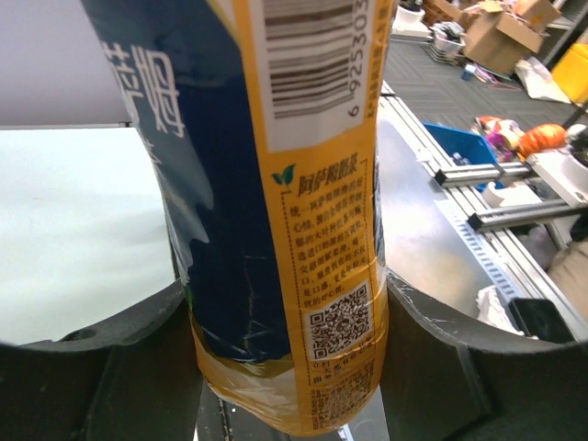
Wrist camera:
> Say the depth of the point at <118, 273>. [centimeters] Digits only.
47.5
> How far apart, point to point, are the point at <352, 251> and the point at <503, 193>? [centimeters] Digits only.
80.1
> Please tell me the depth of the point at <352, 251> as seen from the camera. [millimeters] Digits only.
82
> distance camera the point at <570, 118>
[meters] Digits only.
2.774
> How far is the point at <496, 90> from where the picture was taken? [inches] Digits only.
121.7
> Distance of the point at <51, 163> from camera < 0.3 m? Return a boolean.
False
